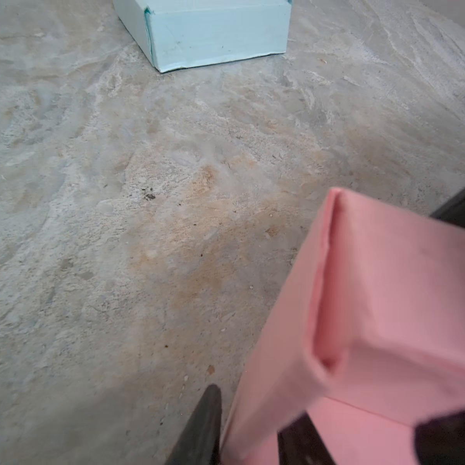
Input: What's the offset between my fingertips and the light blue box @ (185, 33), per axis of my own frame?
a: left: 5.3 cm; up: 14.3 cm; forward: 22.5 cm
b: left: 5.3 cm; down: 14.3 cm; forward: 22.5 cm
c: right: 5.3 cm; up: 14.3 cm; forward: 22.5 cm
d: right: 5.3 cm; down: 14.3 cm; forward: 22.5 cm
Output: a
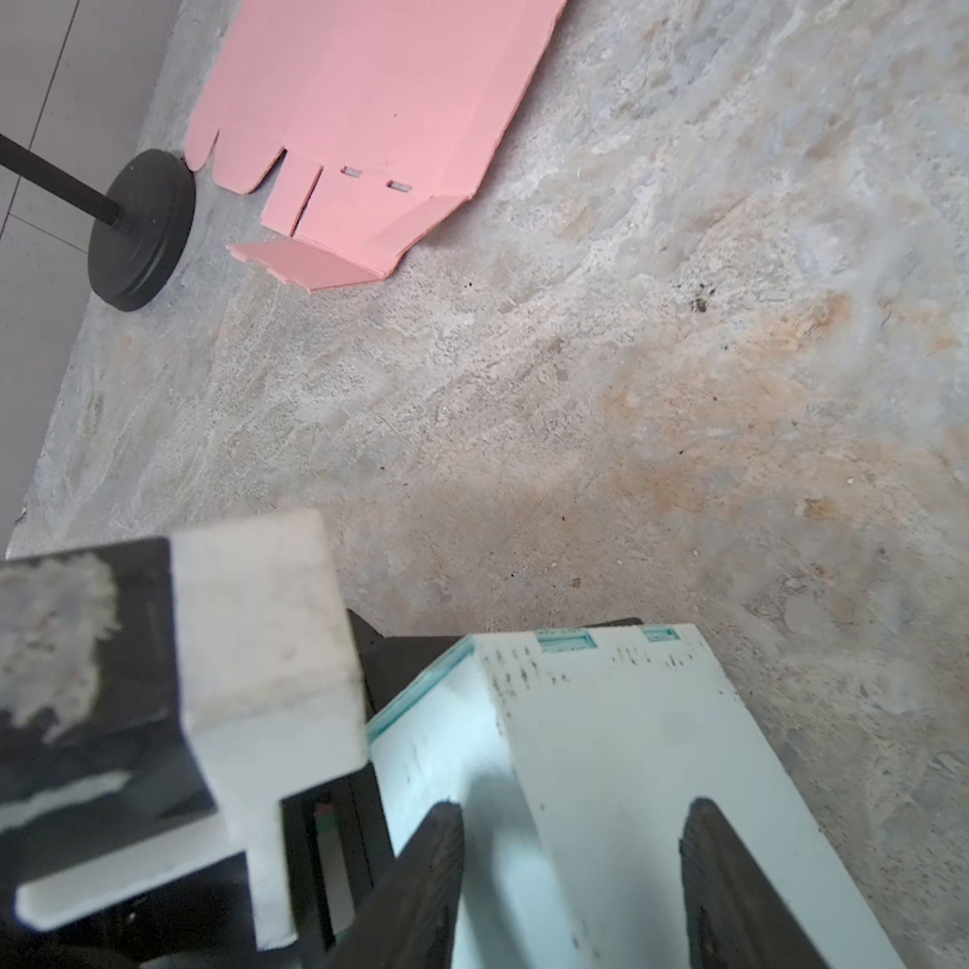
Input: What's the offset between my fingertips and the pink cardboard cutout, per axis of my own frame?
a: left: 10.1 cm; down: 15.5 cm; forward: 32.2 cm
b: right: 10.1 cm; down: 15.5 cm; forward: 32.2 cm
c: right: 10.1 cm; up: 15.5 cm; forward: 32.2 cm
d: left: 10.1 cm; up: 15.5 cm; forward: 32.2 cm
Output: d
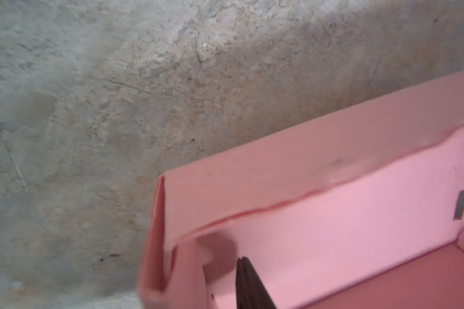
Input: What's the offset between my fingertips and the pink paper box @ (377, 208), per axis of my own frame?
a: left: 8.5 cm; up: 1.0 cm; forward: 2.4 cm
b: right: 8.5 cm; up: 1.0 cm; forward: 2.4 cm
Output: b
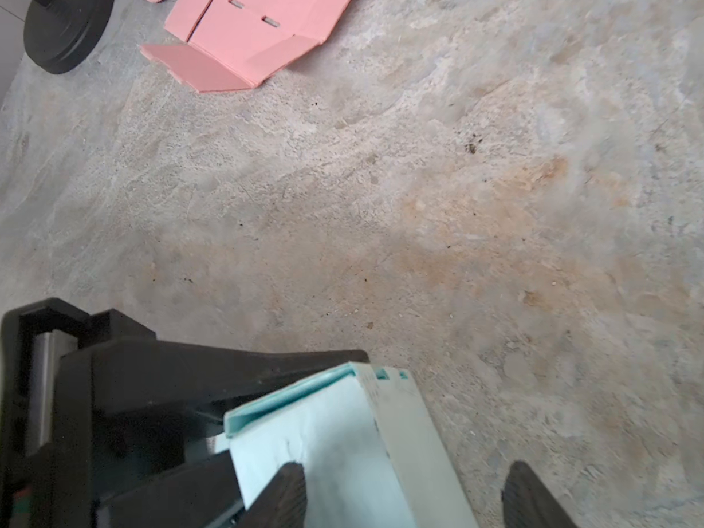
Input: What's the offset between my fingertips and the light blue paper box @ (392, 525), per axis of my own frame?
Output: left: 0.0 cm; down: 1.0 cm; back: 0.3 cm
